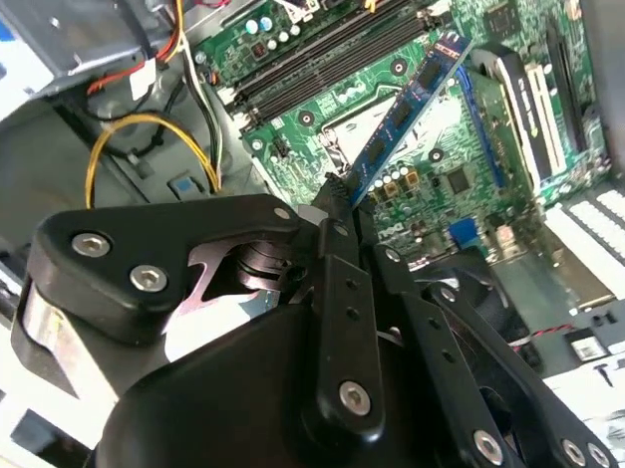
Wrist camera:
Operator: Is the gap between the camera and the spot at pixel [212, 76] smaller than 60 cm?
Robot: yes
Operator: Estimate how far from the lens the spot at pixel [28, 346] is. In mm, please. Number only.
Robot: 78
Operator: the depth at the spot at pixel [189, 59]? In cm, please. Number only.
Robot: 26.3
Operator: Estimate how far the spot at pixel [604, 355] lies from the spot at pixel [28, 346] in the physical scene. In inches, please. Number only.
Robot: 10.0
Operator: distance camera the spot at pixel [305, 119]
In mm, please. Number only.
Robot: 296
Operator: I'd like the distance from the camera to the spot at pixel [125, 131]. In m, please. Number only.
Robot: 0.312
